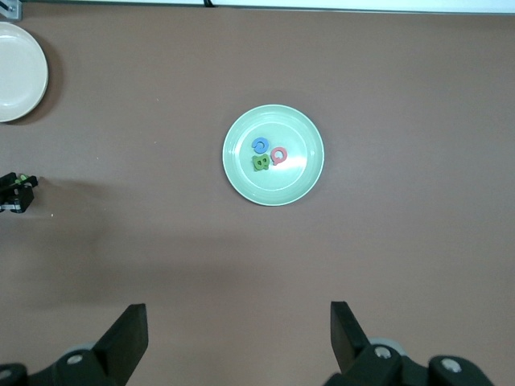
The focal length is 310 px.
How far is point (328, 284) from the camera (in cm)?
62.9
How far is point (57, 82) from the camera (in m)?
0.638
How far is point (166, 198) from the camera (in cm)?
63.5
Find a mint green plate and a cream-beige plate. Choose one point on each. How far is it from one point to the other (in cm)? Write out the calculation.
Mint green plate: at (298, 173), depth ≈ 62.3 cm
Cream-beige plate: at (16, 72), depth ≈ 62.9 cm
Difference in the image plane ≈ 60.8 cm
Depth difference = 62.9 - 62.3 = 0.6 cm
Total distance = √(difference in the image plane² + depth difference²) = √(60.8² + 0.6²) = 60.8 cm
